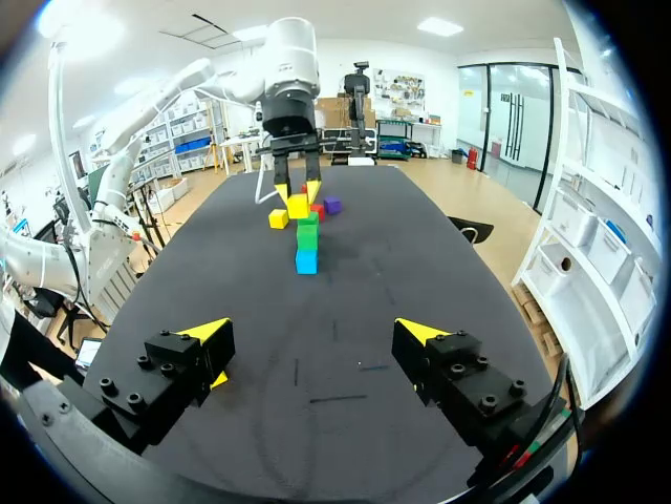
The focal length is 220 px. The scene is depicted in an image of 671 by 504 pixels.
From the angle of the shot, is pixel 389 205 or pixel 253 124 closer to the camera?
pixel 389 205

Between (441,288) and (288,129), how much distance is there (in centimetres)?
33.6

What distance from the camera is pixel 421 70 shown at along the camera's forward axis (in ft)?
10.67

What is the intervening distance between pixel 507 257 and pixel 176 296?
2.18 m

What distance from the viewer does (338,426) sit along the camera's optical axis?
16.1 centimetres

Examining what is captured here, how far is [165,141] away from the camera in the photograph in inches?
142.70

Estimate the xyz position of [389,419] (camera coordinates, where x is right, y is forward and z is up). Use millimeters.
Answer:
(68, 162, -175)

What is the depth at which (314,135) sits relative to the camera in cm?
31.9

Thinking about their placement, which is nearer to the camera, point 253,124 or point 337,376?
point 337,376

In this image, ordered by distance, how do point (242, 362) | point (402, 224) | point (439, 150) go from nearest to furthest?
point (242, 362) < point (402, 224) < point (439, 150)

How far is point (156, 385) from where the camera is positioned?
0.04 metres

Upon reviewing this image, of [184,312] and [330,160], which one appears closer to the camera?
[184,312]

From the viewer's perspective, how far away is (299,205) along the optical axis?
1.098ft

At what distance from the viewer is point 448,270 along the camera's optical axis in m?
0.33

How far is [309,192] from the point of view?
0.34 metres

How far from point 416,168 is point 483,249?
7.467 feet

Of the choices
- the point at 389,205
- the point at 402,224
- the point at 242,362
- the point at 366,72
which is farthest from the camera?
the point at 366,72

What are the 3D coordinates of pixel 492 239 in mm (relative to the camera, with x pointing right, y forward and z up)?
(1616, 1633, 39)

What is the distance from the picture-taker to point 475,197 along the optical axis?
2.40 meters

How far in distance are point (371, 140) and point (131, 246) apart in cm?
395.9

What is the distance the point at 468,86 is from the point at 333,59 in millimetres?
2948

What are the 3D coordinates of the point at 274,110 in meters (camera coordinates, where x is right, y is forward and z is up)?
(-0.065, 0.266, 0.187)

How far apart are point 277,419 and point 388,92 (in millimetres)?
4981
